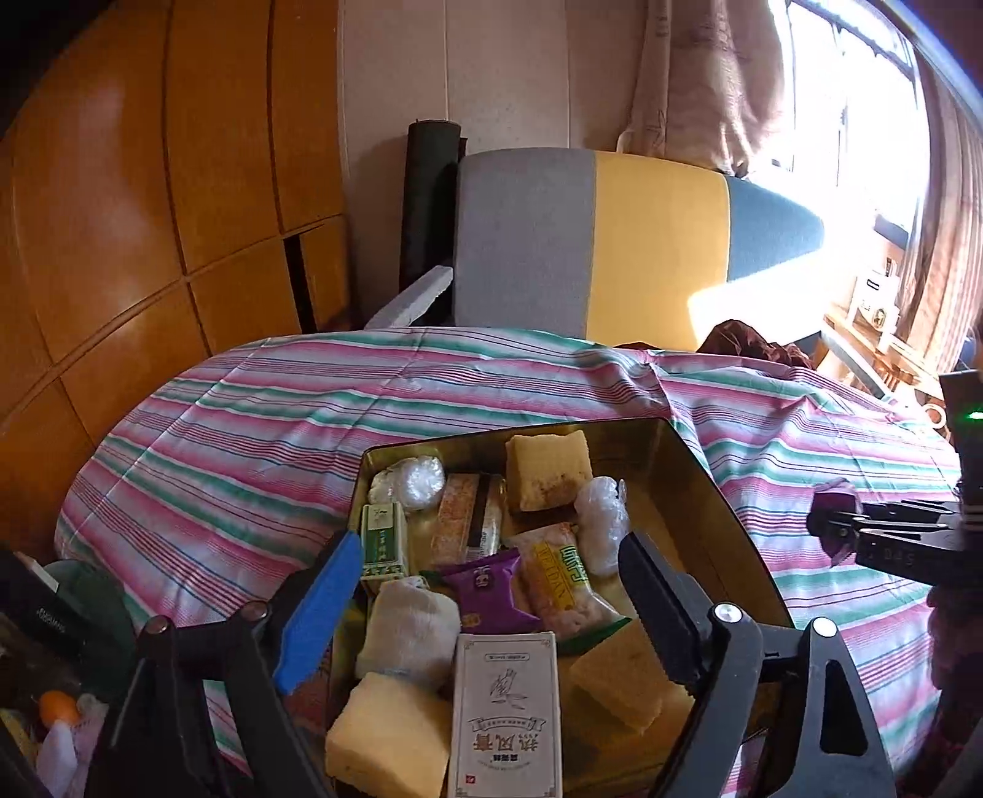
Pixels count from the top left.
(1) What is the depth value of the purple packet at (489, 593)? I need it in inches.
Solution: 8.7 inches.
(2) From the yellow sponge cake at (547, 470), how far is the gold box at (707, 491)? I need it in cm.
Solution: 13.4 centimeters.
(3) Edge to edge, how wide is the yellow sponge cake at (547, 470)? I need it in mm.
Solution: 73 millimeters.
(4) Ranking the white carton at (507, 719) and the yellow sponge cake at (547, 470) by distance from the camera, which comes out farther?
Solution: The yellow sponge cake.
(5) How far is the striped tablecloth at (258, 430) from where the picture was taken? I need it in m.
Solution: 0.416 meters.
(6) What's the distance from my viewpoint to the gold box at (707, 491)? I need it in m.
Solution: 0.265 meters.
